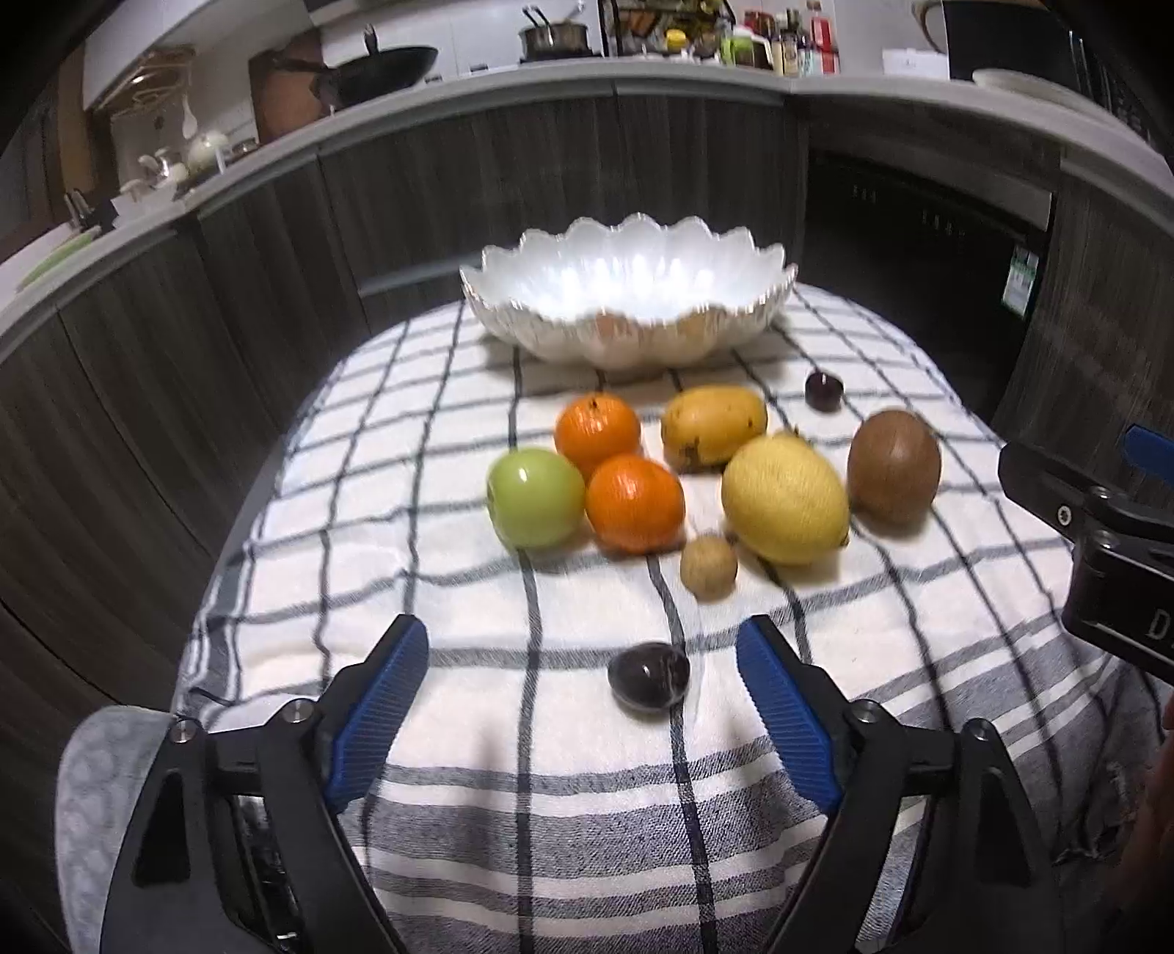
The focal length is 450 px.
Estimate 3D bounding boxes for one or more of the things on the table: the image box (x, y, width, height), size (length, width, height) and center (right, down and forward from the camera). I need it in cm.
dark cherry: [608, 642, 82, 71]; [2.8, 2.4, 2.2]; [2.3, 7.6, 15.2] cm
yellow lemon: [721, 432, 128, 133]; [5.5, 4.2, 4.9]; [8.6, 1.8, 18.7] cm
small brown longan: [680, 535, 58, 66]; [2.4, 1.9, 2.0]; [5.2, 4.1, 18.8] cm
green apple: [486, 448, 100, 101]; [4.3, 3.3, 4.2]; [-2.1, 1.6, 20.7] cm

